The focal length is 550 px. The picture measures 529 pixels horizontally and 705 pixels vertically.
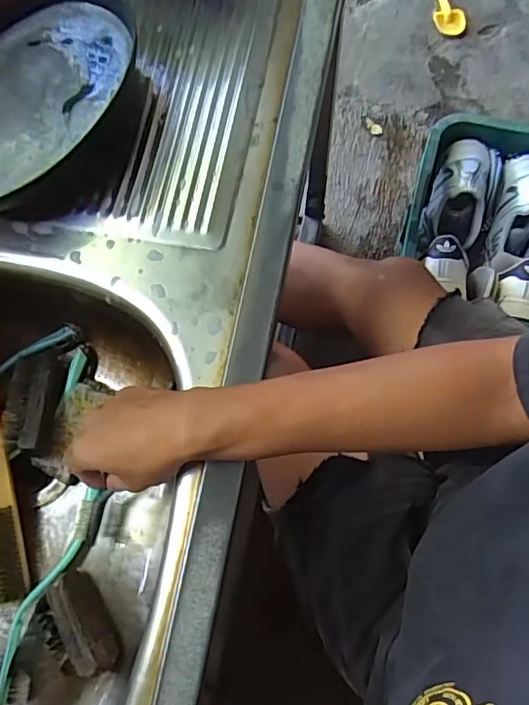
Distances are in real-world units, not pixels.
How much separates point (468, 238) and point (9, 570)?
2.880 feet

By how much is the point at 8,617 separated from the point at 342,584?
0.330 m

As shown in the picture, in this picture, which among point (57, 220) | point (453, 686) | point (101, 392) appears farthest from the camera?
point (101, 392)

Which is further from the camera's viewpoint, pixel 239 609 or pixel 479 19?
pixel 479 19

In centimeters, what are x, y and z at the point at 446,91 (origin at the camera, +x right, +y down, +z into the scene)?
(44.9, -62.9, 140.1)

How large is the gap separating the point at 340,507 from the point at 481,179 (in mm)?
671

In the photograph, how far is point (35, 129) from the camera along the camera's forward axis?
0.502 m

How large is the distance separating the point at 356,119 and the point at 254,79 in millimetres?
907

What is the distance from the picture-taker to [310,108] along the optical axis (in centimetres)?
52.1

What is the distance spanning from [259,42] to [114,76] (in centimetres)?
14.5

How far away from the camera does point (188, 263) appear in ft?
1.599

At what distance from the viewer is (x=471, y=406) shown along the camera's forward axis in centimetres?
38.2

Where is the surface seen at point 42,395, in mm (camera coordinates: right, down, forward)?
(-214, 45, 536)

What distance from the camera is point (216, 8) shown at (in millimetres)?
559

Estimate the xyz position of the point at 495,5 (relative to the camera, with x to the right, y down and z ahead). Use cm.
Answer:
(59.9, -88.2, 149.0)

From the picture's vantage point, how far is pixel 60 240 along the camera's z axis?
50.0 centimetres

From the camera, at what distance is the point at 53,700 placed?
1.652 feet

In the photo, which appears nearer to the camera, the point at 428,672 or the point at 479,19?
the point at 428,672

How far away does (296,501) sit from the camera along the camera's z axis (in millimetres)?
520

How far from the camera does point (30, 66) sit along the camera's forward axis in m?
0.519

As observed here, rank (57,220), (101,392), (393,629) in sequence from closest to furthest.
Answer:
(393,629) < (57,220) < (101,392)

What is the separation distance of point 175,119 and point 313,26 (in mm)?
154

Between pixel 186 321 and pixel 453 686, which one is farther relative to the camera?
pixel 186 321
